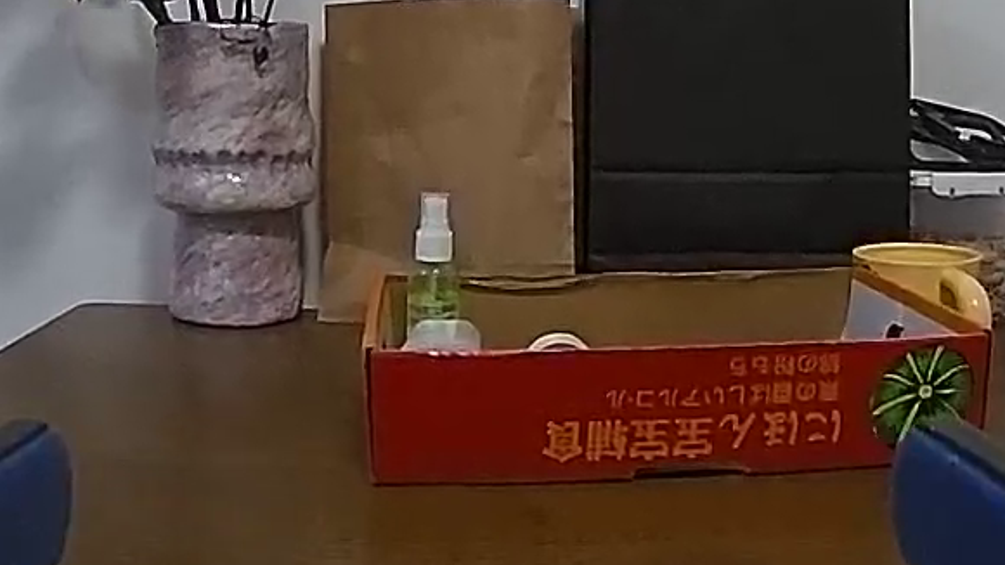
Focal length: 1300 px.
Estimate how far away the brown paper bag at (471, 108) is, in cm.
108.4
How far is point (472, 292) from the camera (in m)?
0.856
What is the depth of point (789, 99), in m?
0.986
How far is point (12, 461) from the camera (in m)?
0.124
